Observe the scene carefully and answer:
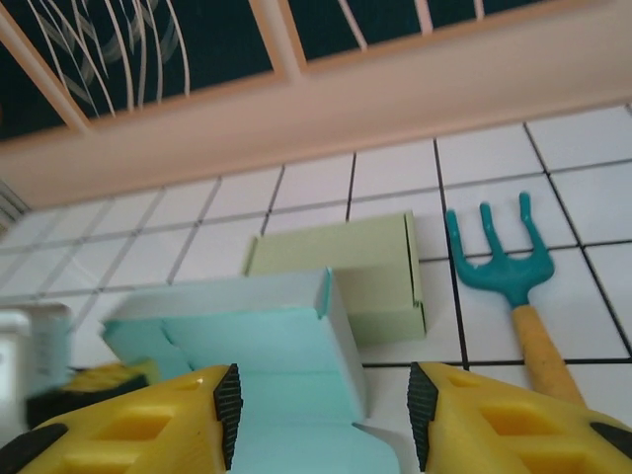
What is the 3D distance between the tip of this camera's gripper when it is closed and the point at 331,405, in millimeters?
191

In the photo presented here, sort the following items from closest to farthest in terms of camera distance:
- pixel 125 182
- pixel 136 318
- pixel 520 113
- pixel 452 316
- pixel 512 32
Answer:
pixel 136 318 < pixel 452 316 < pixel 512 32 < pixel 520 113 < pixel 125 182

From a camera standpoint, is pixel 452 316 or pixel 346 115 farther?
pixel 346 115

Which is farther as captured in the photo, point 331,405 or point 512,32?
point 512,32

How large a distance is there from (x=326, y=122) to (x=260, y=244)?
23.5 cm

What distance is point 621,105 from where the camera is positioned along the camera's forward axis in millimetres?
419

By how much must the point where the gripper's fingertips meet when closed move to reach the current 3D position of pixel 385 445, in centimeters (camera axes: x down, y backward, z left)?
(9.7, -15.6, -4.3)

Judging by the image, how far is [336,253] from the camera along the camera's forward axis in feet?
1.078

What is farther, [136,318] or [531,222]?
[531,222]

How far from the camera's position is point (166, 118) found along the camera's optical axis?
1.828 feet

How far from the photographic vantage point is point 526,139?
424 millimetres

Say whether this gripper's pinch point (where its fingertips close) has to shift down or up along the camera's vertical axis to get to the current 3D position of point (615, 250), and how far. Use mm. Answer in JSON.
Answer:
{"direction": "up", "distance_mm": 27}

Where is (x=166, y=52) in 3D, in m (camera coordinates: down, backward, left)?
(-0.239, -0.492, 0.190)

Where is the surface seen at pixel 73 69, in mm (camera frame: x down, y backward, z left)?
(-234, -527, 330)

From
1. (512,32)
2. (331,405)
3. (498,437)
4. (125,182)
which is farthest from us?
(125,182)

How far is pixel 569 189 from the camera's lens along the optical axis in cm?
35.6

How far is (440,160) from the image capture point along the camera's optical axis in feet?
1.450

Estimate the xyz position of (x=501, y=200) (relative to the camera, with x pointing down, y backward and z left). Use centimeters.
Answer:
(-3.8, -37.1, -17.7)

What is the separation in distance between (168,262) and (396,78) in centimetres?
35.1

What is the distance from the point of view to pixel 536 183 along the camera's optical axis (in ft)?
1.225

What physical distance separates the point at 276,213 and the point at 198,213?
0.120m

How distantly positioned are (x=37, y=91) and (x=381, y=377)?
61.8 cm

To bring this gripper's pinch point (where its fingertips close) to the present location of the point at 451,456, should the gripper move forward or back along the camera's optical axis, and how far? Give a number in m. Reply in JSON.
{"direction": "back", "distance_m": 0.023}

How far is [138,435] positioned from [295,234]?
0.965 ft

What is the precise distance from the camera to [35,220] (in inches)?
25.90

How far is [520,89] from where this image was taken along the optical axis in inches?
17.93

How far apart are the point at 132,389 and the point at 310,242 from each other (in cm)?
17.8
